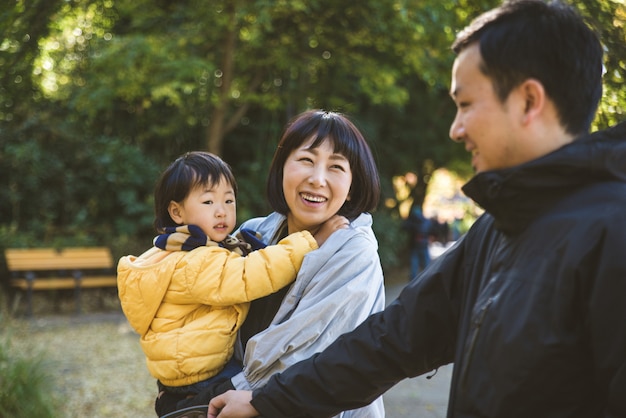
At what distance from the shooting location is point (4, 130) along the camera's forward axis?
39.5 ft

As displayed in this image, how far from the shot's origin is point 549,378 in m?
1.35

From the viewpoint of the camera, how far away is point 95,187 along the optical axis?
41.8 feet

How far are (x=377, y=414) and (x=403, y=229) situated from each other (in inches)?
560

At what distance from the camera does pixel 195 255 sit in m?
2.35

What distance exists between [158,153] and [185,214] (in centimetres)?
1195

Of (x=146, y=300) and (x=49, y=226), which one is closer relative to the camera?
(x=146, y=300)

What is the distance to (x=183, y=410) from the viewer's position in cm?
223

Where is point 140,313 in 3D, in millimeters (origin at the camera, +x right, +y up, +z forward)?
(-626, -379, 2406)

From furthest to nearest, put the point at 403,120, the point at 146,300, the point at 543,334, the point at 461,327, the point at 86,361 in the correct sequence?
1. the point at 403,120
2. the point at 86,361
3. the point at 146,300
4. the point at 461,327
5. the point at 543,334

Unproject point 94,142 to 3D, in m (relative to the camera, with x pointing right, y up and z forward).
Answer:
(-4.24, 1.29, 12.88)

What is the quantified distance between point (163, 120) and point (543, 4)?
42.0ft

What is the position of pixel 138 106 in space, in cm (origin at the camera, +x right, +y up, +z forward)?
(-363, 213, 1380)

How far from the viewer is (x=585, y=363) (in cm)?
134

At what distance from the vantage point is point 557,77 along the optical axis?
1413 mm

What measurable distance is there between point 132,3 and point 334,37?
3.18 metres

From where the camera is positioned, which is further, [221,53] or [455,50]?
[221,53]

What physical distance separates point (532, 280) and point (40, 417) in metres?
4.62

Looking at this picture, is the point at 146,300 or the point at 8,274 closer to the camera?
the point at 146,300

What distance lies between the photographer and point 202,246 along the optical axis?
2.41m

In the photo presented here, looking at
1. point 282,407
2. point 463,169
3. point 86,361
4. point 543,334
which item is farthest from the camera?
point 463,169

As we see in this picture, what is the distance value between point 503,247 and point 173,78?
26.4ft

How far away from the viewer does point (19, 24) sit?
4133 mm
